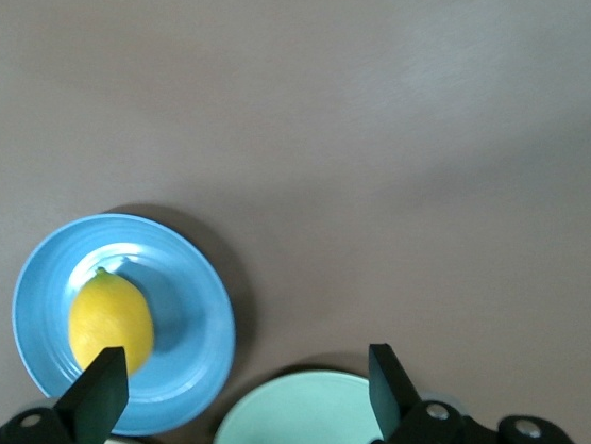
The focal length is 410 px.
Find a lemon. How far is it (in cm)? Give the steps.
Position in the image: (108, 311)
Endpoints: (69, 315), (152, 327)
Size in the image = √((152 − 69)² + (327 − 315)²) = 84 px
Physical size ≈ 6.4 cm
Distance = focal length × physical size ÷ size in the image = 410 × 6.4 ÷ 84 = 31.2 cm
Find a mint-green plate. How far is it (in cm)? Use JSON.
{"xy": [307, 412], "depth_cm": 36.0}
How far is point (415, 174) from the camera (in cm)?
33.2
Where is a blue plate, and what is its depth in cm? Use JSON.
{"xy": [184, 374], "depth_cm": 36.2}
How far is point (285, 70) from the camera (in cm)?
33.0
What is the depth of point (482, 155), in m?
0.324
